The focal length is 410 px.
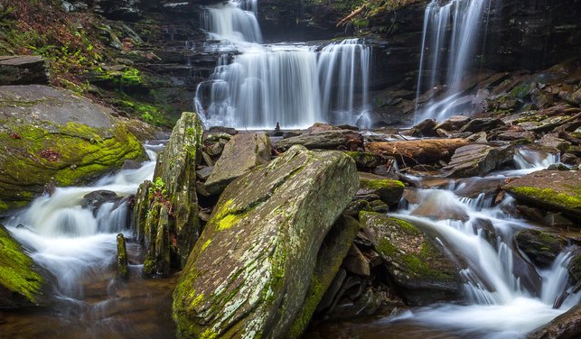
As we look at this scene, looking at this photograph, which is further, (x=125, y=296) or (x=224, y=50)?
(x=224, y=50)

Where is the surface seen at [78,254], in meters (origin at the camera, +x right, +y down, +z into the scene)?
(-2.94, 1.19, 6.05)

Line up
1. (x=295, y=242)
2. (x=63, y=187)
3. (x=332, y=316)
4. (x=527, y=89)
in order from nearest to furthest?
(x=295, y=242) < (x=332, y=316) < (x=63, y=187) < (x=527, y=89)

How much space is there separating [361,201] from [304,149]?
1.40 m

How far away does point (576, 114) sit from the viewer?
935 cm

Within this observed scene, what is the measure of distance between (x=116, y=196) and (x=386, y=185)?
4.51 meters

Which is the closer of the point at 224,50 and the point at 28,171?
the point at 28,171

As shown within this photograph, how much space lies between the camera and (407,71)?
54.2 feet

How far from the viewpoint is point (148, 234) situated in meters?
5.86

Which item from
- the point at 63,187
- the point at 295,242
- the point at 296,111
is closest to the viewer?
the point at 295,242

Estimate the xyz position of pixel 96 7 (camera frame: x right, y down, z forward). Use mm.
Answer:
(-8529, -7222, 18822)

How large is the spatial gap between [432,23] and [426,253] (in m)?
12.9

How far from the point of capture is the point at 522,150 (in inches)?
325

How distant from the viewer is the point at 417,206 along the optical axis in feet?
21.3

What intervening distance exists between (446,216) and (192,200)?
378 cm

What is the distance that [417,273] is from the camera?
477 centimetres

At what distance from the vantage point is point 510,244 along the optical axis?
5.27 meters

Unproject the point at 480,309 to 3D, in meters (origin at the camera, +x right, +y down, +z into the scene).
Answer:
(2.27, 1.67, 4.72)

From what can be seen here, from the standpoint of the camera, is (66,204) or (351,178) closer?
(351,178)

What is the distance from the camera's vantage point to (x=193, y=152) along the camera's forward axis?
6844 millimetres

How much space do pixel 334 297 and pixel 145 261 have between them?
2613 millimetres

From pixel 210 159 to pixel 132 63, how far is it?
1025 centimetres

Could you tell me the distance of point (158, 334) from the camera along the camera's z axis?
4235 mm
